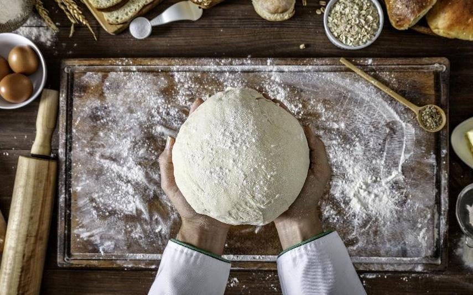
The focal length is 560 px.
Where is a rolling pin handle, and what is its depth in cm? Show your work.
Location: (46, 122)
Edge pixels: (40, 154), (51, 89)
Size in pixels = √((51 − 40)² + (154 − 89)²) = 66 px
Actual size ≈ 11.1 cm
Depth = focal length × actual size / size in pixels = 560 × 11.1 / 66 = 94.2 cm
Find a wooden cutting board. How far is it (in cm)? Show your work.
Location: (315, 94)
Edge pixels: (61, 154), (445, 160)
Size in pixels = √((445 − 61)² + (160 − 154)²) = 384 px
Actual size ≈ 64.3 cm
Depth = focal length × actual size / size in pixels = 560 × 64.3 / 384 = 93.8 cm
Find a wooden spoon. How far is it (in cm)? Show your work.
Location: (398, 97)
Edge pixels: (340, 59), (444, 126)
Size in pixels = √((444 − 340)² + (126 − 59)²) = 124 px
Actual size ≈ 20.4 cm
Depth = focal length × actual size / size in pixels = 560 × 20.4 / 124 = 92.1 cm
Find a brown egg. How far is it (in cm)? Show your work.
Location: (23, 59)
Edge pixels: (10, 51), (37, 69)
Size in pixels = √((37 − 10)² + (69 − 51)²) = 32 px
Actual size ≈ 5.4 cm
Depth = focal length × actual size / size in pixels = 560 × 5.4 / 32 = 94.5 cm
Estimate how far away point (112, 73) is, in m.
0.940
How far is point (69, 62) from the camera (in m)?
0.937
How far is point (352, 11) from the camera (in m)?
0.918
